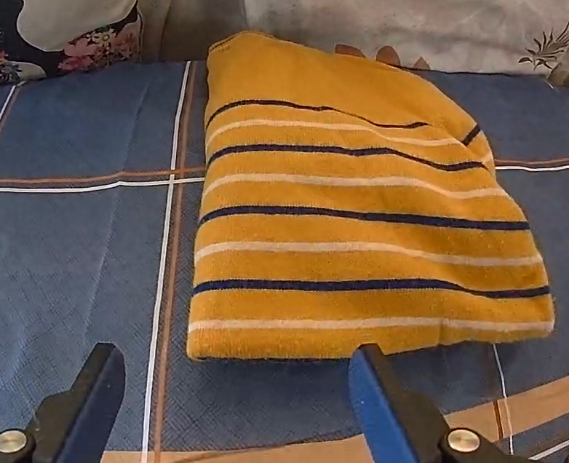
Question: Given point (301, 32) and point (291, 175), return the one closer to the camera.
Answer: Point (291, 175), I think.

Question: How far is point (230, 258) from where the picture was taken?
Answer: Point (230, 258) sits about 23.4 centimeters away.

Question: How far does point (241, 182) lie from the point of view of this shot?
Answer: Point (241, 182) sits about 25.2 centimeters away.

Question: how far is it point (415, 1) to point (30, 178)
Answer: Approximately 38.5 centimeters.

